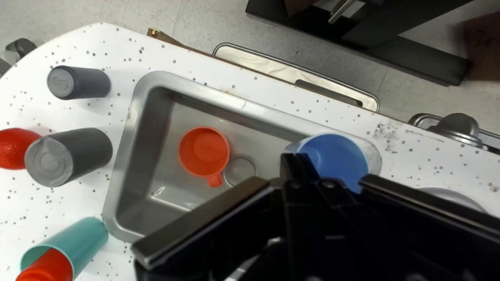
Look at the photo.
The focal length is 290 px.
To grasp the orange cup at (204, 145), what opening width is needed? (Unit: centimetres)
5.9
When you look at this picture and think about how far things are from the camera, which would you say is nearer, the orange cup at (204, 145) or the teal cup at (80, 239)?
teal cup
